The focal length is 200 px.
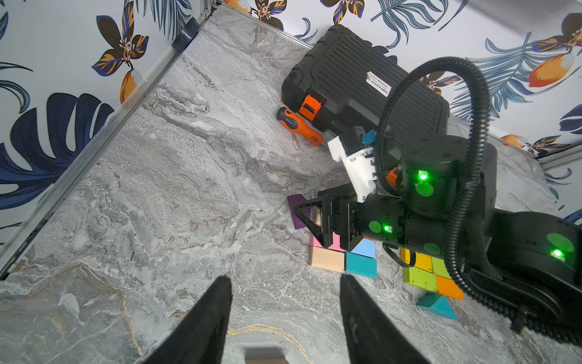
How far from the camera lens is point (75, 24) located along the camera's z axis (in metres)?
0.273

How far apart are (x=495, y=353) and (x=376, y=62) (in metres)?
0.597

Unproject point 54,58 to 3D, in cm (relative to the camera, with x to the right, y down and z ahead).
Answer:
(-30.0, -13.6, 26.2)

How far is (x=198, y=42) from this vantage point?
473 millimetres

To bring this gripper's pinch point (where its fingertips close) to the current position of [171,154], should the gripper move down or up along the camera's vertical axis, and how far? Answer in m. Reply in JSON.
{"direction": "up", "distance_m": 0.079}

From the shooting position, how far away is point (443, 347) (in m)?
0.349

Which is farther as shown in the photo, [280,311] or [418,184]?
[280,311]

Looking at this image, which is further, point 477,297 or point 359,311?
point 477,297

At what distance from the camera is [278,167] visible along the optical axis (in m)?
0.401

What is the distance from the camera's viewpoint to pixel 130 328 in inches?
10.12

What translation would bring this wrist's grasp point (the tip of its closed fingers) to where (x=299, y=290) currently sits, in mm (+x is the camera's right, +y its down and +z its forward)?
(20, 126, 228)

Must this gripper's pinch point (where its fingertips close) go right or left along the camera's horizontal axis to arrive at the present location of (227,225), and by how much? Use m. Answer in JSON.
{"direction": "left", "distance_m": 0.097}

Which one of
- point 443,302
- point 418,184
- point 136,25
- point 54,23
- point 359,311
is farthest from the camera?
point 136,25

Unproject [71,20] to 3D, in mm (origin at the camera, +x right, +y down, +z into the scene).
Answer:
(-282, -186, 266)

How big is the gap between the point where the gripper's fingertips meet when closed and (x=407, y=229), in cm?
17.3

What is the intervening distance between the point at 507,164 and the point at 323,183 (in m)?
0.639

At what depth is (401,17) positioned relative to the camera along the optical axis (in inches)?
20.38

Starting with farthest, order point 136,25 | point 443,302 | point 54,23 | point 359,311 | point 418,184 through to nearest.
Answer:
1. point 136,25
2. point 443,302
3. point 54,23
4. point 418,184
5. point 359,311

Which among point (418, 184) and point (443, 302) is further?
point (443, 302)

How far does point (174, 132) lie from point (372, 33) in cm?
56.1

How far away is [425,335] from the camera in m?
0.349

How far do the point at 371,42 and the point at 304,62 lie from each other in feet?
0.942

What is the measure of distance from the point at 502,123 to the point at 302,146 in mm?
713

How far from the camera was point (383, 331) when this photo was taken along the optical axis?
6.2cm

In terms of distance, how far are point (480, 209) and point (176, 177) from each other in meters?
0.384

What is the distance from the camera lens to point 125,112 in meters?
0.391

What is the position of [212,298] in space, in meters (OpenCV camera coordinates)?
(-0.028, 0.045, 0.078)
